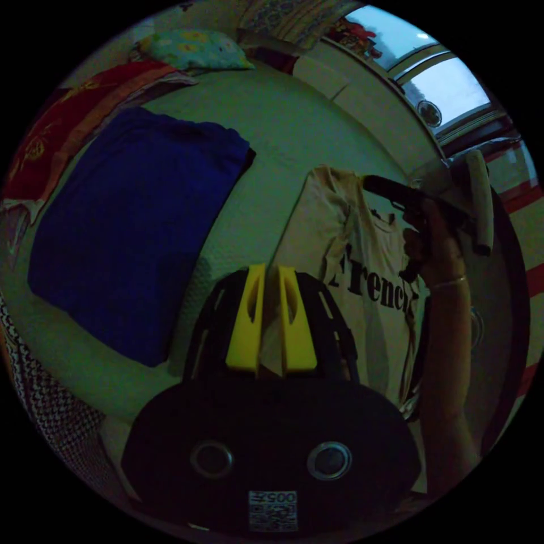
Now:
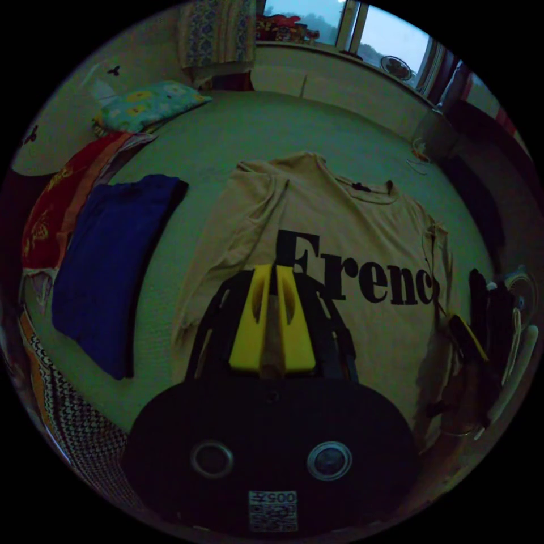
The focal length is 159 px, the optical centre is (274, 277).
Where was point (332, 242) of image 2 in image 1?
[357, 252]
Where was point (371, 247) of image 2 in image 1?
[376, 262]
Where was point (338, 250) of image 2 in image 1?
[361, 259]
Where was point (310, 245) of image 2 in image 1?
[346, 251]
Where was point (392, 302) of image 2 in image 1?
[381, 303]
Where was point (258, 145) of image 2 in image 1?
[310, 143]
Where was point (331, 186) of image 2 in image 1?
[362, 208]
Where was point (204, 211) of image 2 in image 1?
[274, 190]
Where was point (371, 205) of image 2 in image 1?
[380, 231]
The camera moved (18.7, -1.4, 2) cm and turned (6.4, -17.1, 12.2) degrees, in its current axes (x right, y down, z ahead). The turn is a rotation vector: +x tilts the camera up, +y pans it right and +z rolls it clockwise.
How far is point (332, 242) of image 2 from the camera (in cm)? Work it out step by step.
Match in image 1: (357, 252)
Lens distortion: too large to triangulate
Depth by eye ≈ 27.7 cm
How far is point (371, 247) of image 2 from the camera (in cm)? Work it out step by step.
Match in image 1: (376, 262)
Lens distortion: too large to triangulate
Depth by eye ≈ 28.4 cm
